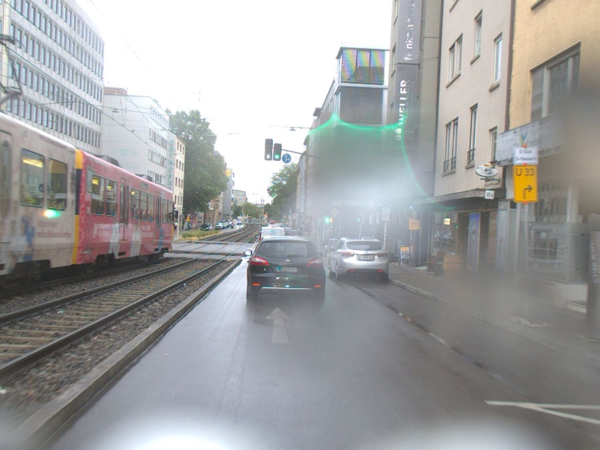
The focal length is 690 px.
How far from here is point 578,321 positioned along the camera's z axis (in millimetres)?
13071

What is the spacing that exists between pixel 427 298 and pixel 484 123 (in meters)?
6.67

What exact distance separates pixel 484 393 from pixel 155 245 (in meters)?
24.5

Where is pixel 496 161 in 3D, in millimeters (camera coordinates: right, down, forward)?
(5207, -1600, 18342)

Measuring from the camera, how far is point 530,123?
17761 millimetres

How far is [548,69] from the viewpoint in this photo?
1688 cm

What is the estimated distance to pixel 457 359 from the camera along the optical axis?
29.8 feet

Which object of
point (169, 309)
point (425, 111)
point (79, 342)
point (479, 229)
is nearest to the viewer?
point (79, 342)

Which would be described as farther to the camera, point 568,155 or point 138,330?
point 568,155

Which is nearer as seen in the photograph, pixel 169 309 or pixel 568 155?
pixel 169 309

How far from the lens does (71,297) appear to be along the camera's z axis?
51.6ft

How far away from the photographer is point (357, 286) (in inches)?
917

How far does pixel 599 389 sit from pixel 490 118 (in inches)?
586

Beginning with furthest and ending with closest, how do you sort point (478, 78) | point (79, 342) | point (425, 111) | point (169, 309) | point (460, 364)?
point (425, 111), point (478, 78), point (169, 309), point (79, 342), point (460, 364)

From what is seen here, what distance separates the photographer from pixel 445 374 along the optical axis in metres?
7.97

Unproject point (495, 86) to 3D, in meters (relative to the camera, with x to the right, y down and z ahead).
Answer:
(5.96, -4.02, 21.05)

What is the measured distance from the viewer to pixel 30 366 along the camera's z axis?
7.47 meters

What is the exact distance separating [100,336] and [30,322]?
2.04 m

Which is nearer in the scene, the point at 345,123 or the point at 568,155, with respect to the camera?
the point at 568,155

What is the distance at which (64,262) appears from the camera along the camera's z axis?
17004 mm

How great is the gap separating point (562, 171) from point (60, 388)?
12.5 meters

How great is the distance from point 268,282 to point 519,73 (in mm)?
9193

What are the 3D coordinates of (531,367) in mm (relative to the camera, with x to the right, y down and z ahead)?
(2926, 1715, 8717)
